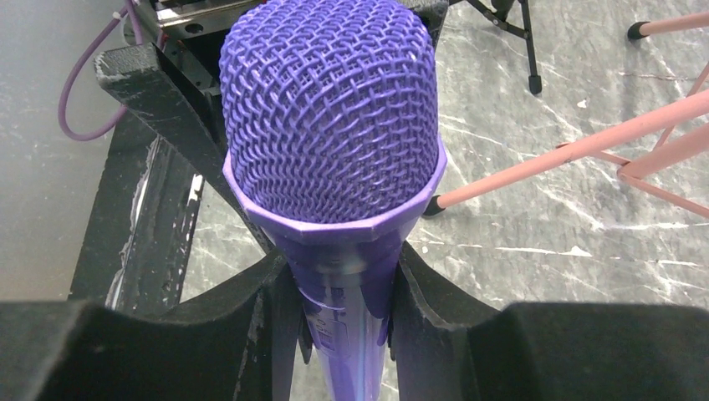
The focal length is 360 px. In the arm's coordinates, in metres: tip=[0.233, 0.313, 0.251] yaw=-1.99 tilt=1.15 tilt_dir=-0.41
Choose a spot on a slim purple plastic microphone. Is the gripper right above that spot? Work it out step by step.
Slim purple plastic microphone: at (335, 162)
Going straight down, the gripper lands at: (347, 244)
Error right in the picture ≈ 0.003 m
Error up in the picture ≈ 0.003 m
Picture right, in the arm's axes = (cos(yaw), sin(yaw)) = (cos(-1.99), sin(-1.99)) = (-0.407, -0.913)
Picture up, in the arm's axes = (-sin(yaw), cos(yaw)) = (0.913, -0.407)
Move = error right × picture right + error up × picture up = 0.003 × (-0.407, -0.913) + 0.003 × (0.913, -0.407) = (0.002, -0.004) m
New position = tip + move = (0.233, 0.313) + (0.002, -0.004) = (0.235, 0.309) m
Length of the move = √(0.002² + (-0.004)²) = 0.004 m
Lined up (within 0.02 m)? 0.004 < 0.02, so yes
